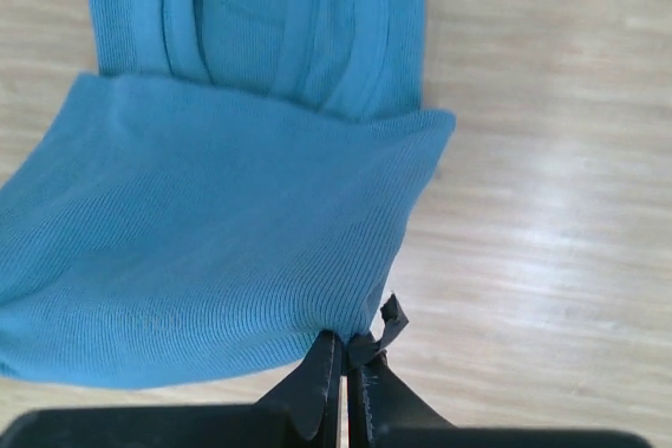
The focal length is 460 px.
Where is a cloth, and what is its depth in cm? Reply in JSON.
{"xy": [338, 58], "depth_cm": 24.6}
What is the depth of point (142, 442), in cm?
3.3
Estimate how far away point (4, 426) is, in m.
0.366
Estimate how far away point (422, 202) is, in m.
0.267
